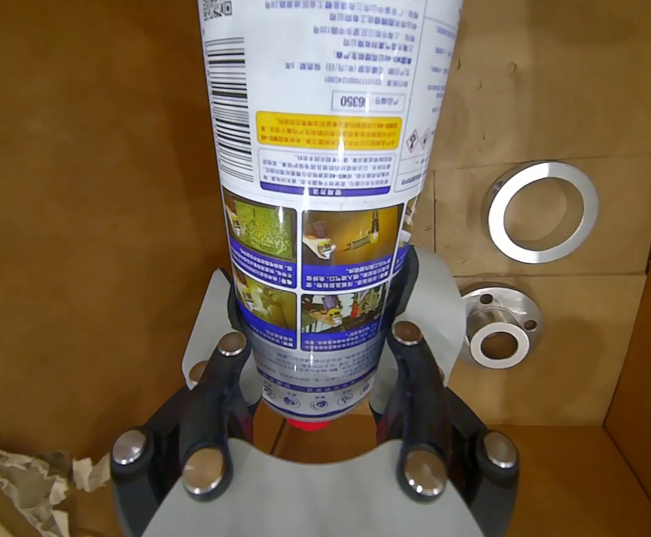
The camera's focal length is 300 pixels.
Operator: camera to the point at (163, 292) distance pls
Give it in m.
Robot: about 0.130 m
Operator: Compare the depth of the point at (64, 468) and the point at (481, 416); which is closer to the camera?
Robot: the point at (64, 468)
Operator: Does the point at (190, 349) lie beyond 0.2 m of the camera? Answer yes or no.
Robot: no
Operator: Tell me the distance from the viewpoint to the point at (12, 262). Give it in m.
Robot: about 0.076 m
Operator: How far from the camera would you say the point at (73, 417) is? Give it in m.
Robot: about 0.092 m
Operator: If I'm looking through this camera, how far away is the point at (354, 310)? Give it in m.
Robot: about 0.087 m
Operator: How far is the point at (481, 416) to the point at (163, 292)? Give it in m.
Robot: about 0.219 m
